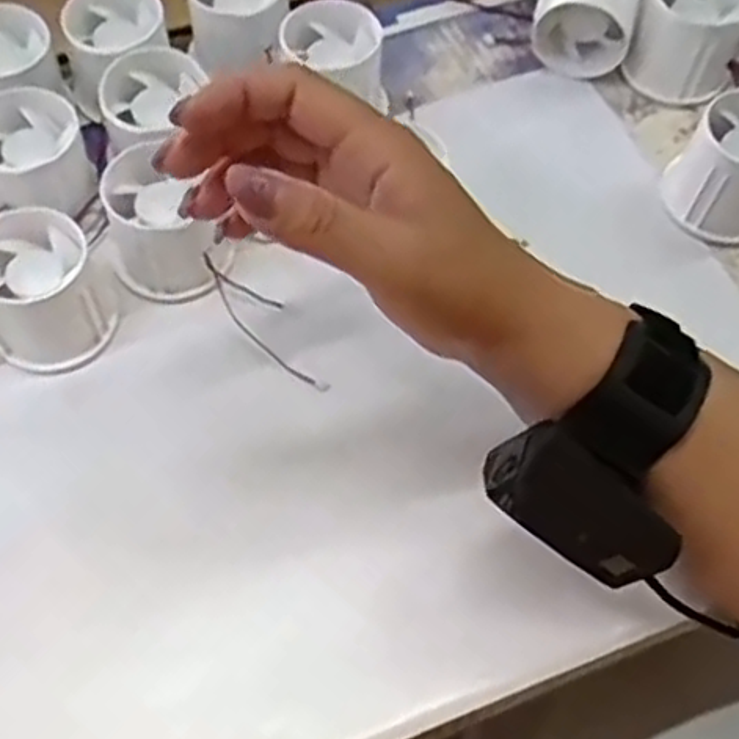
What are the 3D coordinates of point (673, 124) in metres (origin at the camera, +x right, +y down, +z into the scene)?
(0.162, -0.130, 0.512)

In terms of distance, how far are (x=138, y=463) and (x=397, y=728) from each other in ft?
0.52

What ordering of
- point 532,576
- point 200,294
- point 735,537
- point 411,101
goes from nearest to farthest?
1. point 735,537
2. point 532,576
3. point 200,294
4. point 411,101

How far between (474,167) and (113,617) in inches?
11.62

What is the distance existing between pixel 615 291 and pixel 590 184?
0.06 metres

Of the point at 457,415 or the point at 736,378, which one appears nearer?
the point at 736,378

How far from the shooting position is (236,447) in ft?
1.37

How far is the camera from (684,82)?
506 millimetres

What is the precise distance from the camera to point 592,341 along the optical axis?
1.086 feet

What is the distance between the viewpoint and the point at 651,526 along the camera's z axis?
335 millimetres

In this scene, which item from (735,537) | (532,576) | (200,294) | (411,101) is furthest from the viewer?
(411,101)

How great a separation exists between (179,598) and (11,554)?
7.3cm

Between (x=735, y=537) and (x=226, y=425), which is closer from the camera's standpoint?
(x=735, y=537)

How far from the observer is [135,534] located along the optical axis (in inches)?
15.82

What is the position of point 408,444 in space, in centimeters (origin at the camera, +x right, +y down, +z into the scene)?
(1.7, 3.3, 40.5)

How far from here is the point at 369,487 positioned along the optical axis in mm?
403

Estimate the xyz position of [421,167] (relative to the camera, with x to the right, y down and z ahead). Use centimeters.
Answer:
(1.7, -6.8, 32.2)

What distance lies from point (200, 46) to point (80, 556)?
0.27 m

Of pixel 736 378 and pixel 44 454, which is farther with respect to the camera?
pixel 44 454

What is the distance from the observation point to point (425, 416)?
407 millimetres

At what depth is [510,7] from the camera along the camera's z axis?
1.812ft

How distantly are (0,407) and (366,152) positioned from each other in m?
0.21

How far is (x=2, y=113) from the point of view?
44.4 cm
